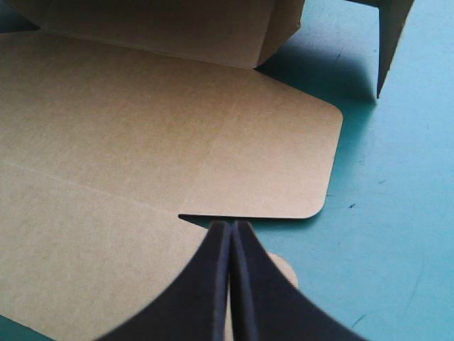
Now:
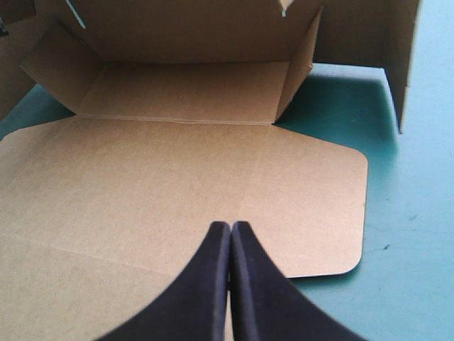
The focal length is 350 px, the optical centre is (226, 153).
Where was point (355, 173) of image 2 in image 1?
[330, 127]
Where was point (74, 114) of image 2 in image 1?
[39, 28]
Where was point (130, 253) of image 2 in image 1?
[91, 178]
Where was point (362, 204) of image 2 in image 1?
[332, 157]
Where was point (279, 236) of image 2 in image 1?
[247, 178]
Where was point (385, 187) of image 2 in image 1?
[356, 143]
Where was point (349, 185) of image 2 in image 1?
[322, 138]
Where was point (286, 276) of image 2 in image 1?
[250, 216]
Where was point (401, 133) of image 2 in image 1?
[379, 94]
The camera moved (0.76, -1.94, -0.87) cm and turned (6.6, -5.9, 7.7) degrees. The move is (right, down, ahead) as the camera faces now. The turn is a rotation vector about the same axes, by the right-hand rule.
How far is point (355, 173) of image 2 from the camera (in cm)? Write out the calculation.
Match in image 1: (330, 127)
Lens distortion: small
Corrected for the turn = (330, 127) rotated by (-6.6, 5.9, -7.7) degrees = (368, 150)
Parallax in y = 150 - 173 = -23 px
Pixels from centre = 150 - 153 = -3 px
Depth = (focal length * move down - pixels from centre * move ahead) / parallax = (350 * (-1.94) - (-3) * (-0.87)) / (-23) = (-679 - 2.61) / (-23) = -681.61 / (-23) = 29.6 cm
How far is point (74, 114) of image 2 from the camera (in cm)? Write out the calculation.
Match in image 1: (39, 28)
Lens distortion: small
Corrected for the turn = (39, 28) rotated by (-6.6, 5.9, -7.7) degrees = (76, 98)
Parallax in y = 98 - 114 = -16 px
Pixels from centre = 98 - 153 = -55 px
Depth = (focal length * move down - pixels from centre * move ahead) / parallax = (350 * (-1.94) - (-55) * (-0.87)) / (-16) = (-679 - 47.85) / (-16) = -726.85 / (-16) = 45.4 cm
